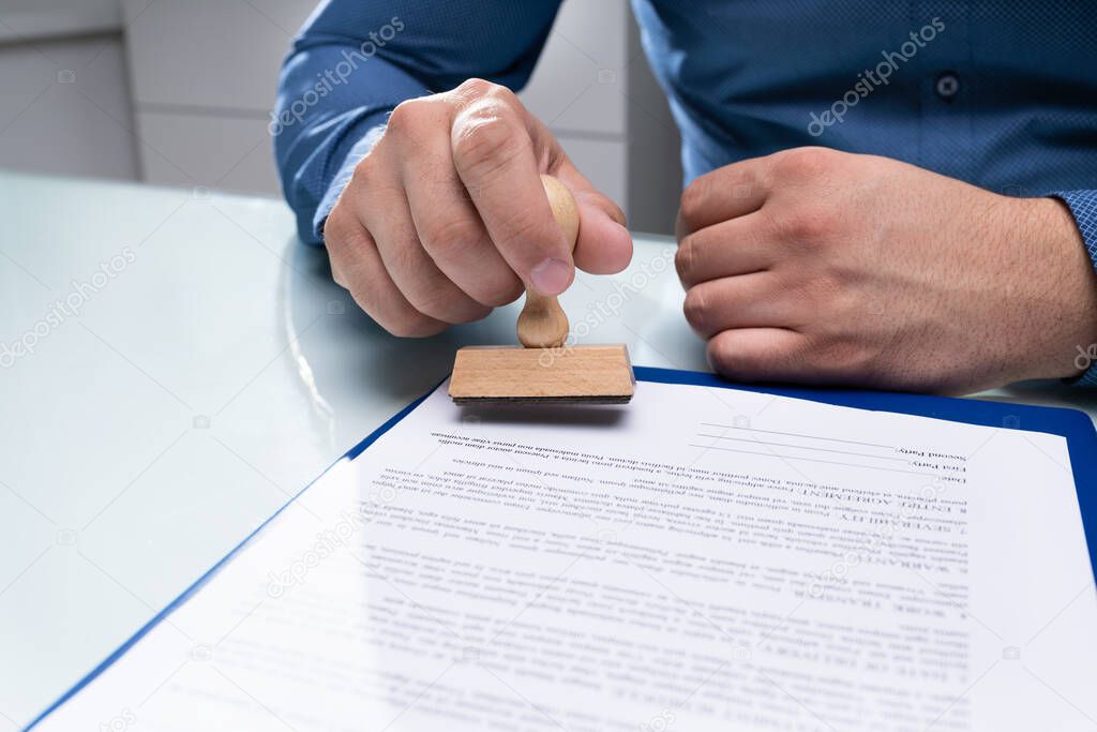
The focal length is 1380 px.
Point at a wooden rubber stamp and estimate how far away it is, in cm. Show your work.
Location: (544, 349)
Endpoints: (529, 402), (570, 193)
Size in the image = sqrt((570 - 529)^2 + (402 - 193)^2) = 213 px
Physical size ≈ 8.0 cm
Depth = focal length * physical size / size in the image = 1380 * 8.0 / 213 = 51.8 cm
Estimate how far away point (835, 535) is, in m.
0.442
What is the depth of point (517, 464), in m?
0.483
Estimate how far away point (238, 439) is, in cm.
51.9
